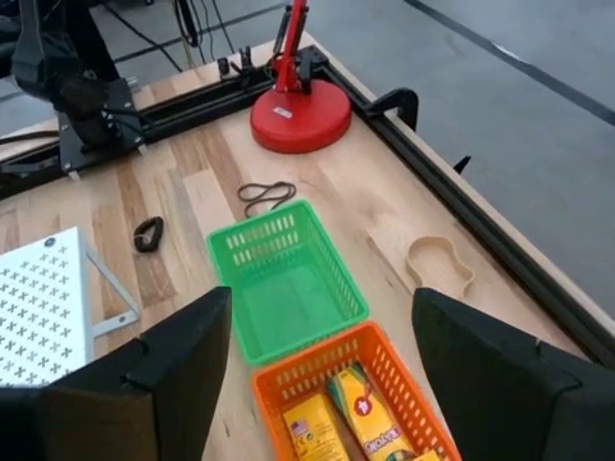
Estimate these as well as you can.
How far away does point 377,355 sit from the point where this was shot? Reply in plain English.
Point 377,355 appears at a camera distance of 13.9 inches.
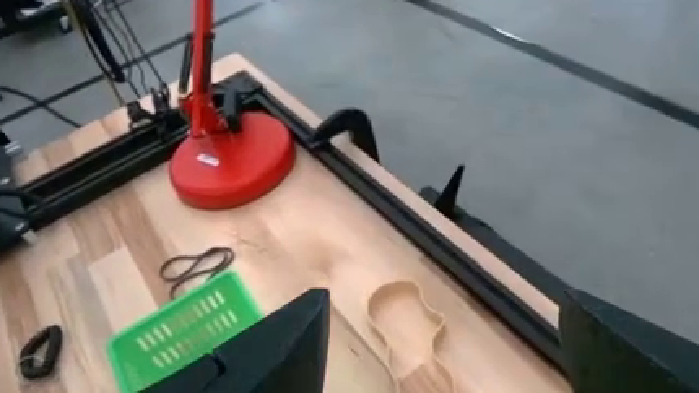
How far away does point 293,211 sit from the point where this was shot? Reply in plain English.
Point 293,211 appears at a camera distance of 22.6 inches.
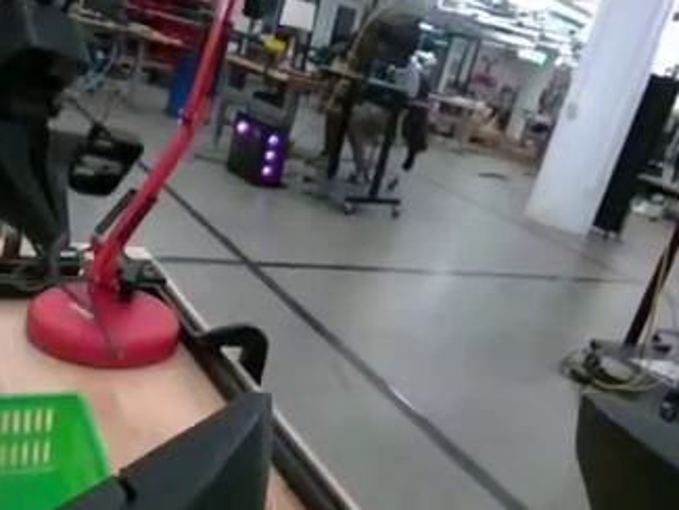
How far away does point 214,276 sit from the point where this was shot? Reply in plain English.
Point 214,276 appears at a camera distance of 132.1 inches.
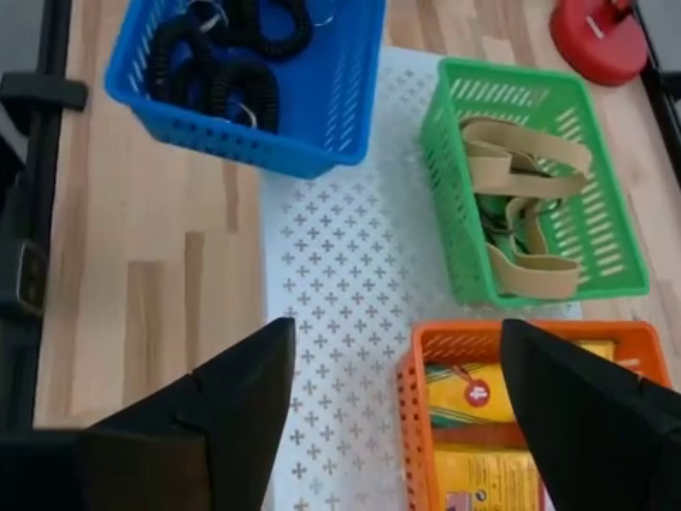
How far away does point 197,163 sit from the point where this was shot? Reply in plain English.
Point 197,163 appears at a camera distance of 16.4 inches.
